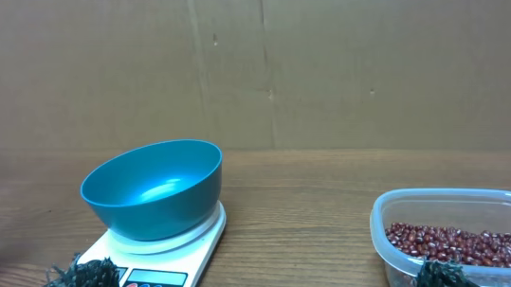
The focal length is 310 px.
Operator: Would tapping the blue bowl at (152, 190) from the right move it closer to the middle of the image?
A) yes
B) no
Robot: B
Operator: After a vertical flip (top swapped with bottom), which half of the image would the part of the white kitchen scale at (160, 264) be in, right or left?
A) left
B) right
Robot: A
